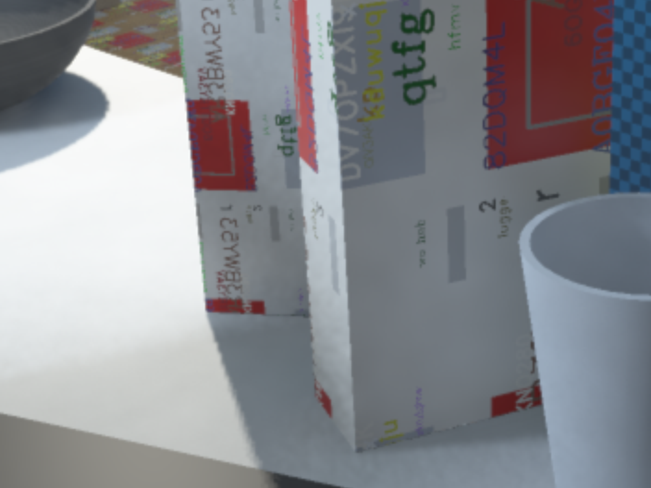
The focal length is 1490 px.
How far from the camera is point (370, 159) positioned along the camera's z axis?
44.5cm

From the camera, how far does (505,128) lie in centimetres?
45.8

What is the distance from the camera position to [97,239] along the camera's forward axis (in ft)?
2.131

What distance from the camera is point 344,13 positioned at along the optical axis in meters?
0.424
